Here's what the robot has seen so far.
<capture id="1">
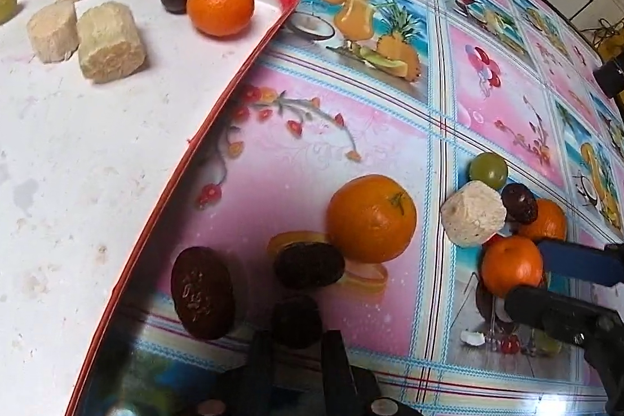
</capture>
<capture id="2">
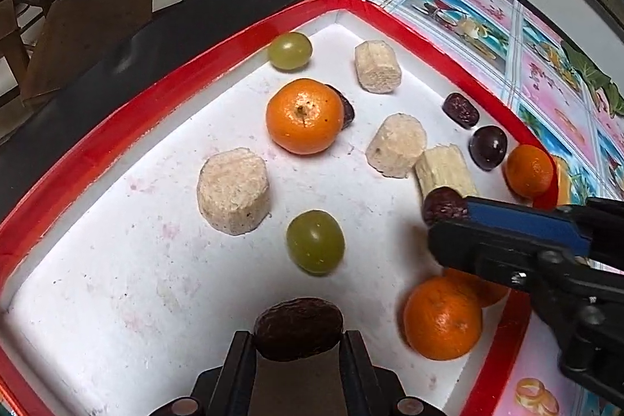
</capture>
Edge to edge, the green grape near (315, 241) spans 1 in.
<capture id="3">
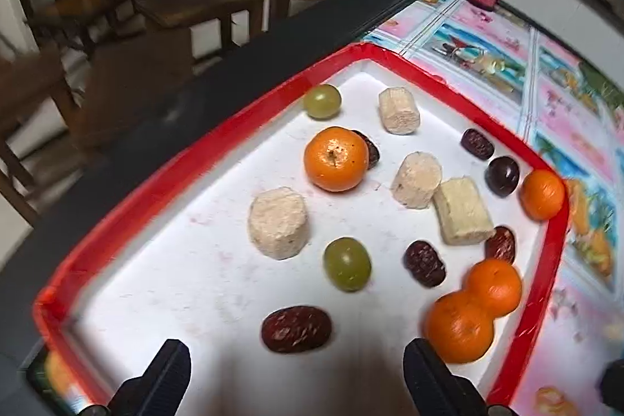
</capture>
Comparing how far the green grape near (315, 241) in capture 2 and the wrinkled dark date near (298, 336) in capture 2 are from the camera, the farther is the green grape.
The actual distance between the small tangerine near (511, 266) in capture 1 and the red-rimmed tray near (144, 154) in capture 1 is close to 7 in.
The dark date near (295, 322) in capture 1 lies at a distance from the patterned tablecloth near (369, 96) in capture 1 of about 5 in.
